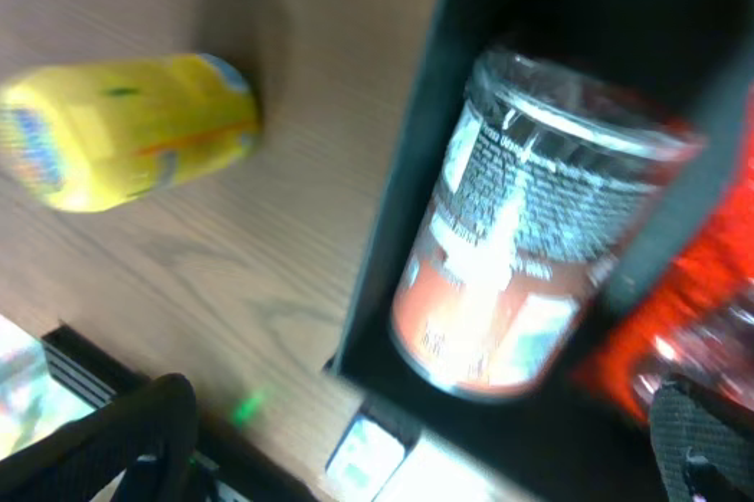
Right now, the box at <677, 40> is 14 centimeters from the gripper tips.
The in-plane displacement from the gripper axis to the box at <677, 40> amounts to 8 centimeters right and 7 centimeters up.
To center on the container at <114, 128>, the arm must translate left.
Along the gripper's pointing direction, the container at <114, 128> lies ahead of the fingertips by 10 centimeters.
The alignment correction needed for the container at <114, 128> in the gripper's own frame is 11 centimeters left and 4 centimeters up.
